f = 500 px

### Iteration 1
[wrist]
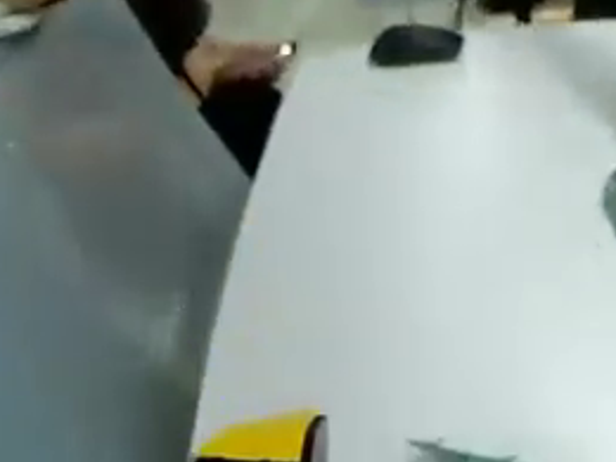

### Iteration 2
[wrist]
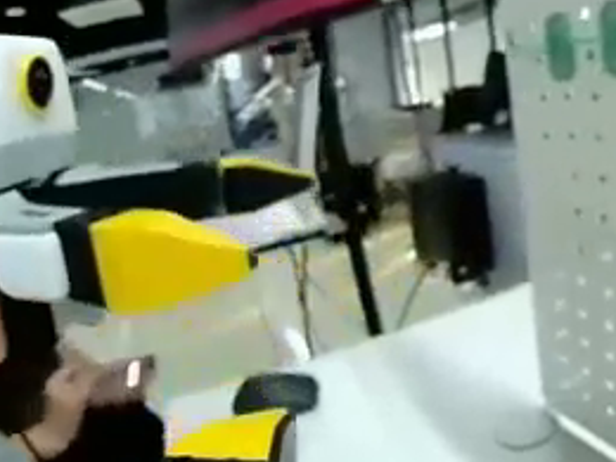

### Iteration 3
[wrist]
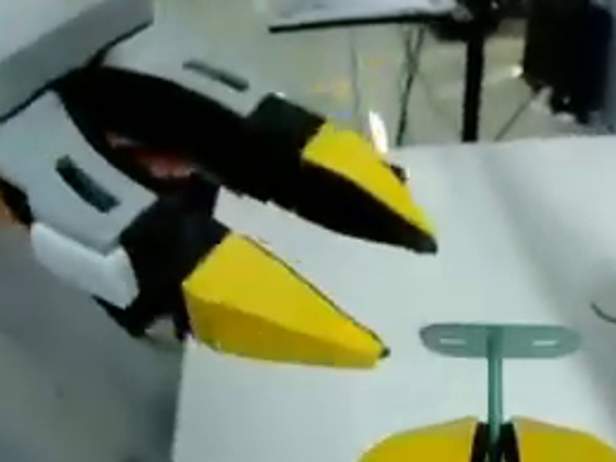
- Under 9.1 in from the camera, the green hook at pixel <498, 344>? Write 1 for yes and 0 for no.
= 1
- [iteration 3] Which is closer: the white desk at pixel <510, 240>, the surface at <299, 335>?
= surface at <299, 335>
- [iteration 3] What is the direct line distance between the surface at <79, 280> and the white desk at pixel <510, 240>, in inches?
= 14.1
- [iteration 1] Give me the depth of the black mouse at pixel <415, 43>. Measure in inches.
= 18.4
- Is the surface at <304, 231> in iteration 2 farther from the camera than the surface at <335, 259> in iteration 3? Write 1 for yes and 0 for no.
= 1
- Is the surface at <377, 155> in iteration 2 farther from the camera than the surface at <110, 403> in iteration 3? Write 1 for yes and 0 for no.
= 1
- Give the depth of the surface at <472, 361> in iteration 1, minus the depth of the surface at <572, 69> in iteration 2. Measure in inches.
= -2.6
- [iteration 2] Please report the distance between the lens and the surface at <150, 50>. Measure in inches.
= 213.5
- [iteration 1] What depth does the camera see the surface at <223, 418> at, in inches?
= 8.1
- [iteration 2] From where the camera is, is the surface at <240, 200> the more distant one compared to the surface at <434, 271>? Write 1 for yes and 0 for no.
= 0
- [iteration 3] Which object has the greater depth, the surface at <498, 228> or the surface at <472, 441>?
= surface at <498, 228>
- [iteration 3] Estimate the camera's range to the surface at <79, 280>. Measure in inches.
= 4.8
